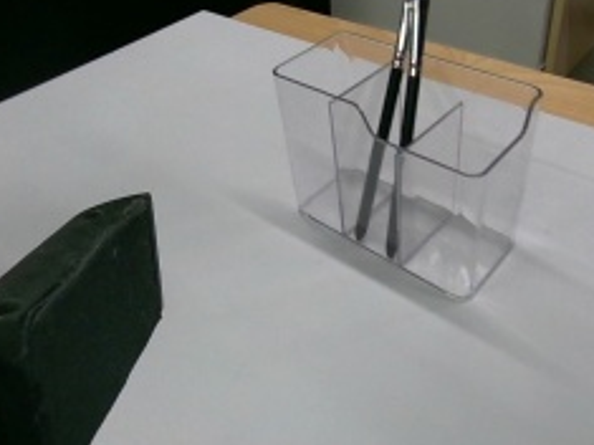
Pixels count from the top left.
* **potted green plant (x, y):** not visible
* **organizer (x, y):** (476, 185)
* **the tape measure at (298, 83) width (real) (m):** tape measure not found
